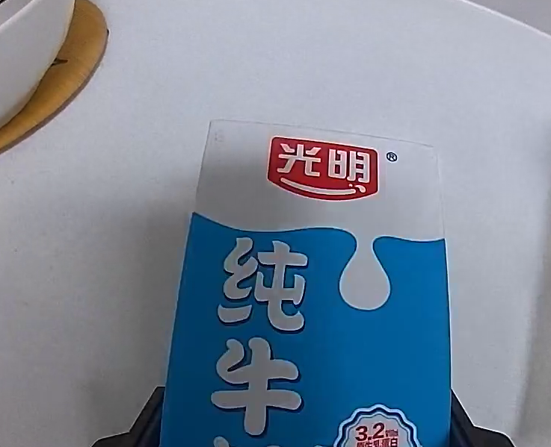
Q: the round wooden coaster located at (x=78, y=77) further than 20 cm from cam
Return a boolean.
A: true
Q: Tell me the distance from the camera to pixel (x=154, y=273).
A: It's about 20.4 cm away.
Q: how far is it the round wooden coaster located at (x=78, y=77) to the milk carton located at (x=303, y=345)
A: Roughly 24.2 cm.
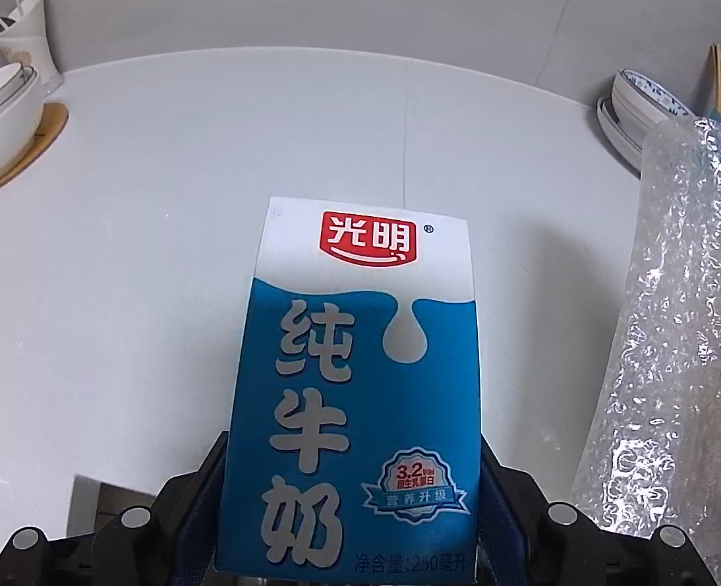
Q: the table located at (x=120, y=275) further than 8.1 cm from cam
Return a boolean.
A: true
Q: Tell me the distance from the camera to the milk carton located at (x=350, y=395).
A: It's about 9.4 cm away.
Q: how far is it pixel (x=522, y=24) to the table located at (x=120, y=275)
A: Roughly 42.6 cm.
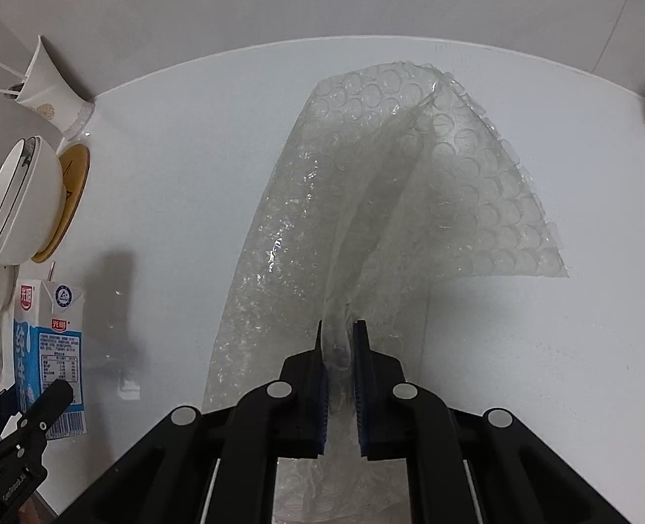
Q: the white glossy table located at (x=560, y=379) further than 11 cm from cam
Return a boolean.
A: true
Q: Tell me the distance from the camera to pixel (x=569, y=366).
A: It's about 15.0 cm away.
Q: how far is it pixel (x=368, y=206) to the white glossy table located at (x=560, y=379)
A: Roughly 17.6 cm.
